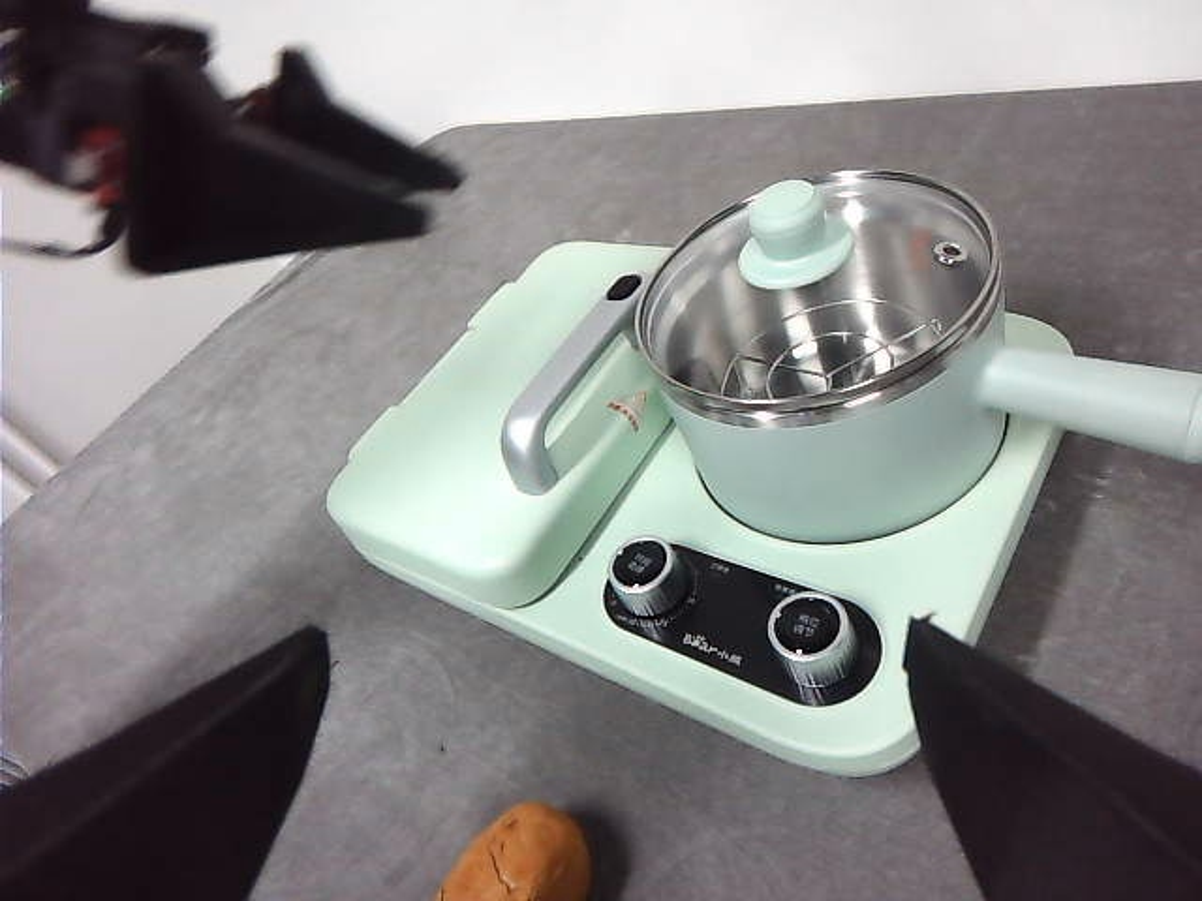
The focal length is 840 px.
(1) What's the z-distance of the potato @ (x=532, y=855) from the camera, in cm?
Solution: Roughly 35.0 cm from the viewpoint.
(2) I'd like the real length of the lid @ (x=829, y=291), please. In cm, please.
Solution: Looks like 15.2 cm.
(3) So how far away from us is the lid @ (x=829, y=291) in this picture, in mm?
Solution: That's 356 mm.
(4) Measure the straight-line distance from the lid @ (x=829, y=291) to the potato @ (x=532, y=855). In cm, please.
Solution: They're about 26.5 cm apart.
